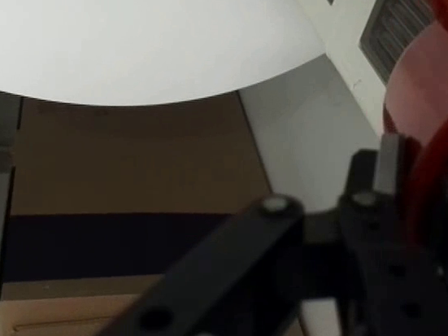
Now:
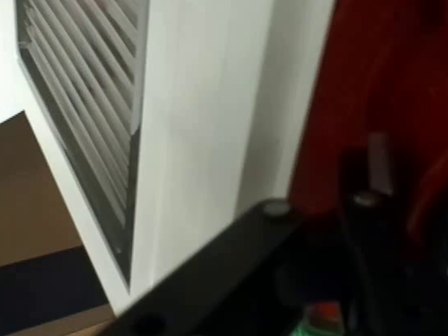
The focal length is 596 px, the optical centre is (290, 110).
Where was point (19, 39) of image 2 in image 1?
[372, 29]
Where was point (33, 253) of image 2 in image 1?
[201, 209]
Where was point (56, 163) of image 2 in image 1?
hidden
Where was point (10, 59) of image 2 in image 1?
[345, 43]
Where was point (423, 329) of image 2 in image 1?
on the gripper
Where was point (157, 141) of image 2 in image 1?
out of view
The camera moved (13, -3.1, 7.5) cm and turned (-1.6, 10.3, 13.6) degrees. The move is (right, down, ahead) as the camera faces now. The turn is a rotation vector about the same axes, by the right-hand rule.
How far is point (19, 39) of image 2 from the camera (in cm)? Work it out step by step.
In image 1: (372, 29)
Lens distortion: small
With the camera's turn undone = (372, 29) rotated by (1.6, -10.3, -13.6) degrees = (242, 8)
Shift in x = 242 − 19 = 223 px
Pixels from centre = 242 − 290 = -48 px
Depth = (focal length × move right − pixels from centre × move ahead) / shift = (596 × 13 − (-48) × 7.5) / 223 = (7748 − (-360)) / 223 = 8108 / 223 = 36.4 cm
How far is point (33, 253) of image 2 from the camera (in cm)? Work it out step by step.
In image 1: (201, 209)
Lens distortion: small
With the camera's turn undone = (201, 209) rotated by (1.6, -10.3, -13.6) degrees = (114, 227)
Shift in x = 114 − 33 = 81 px
Pixels from centre = 114 − 290 = -176 px
Depth = (focal length × move right − pixels from centre × move ahead) / shift = (596 × 13 − (-176) × 7.5) / 81 = (7748 − (-1320)) / 81 = 9068 / 81 = 112.0 cm
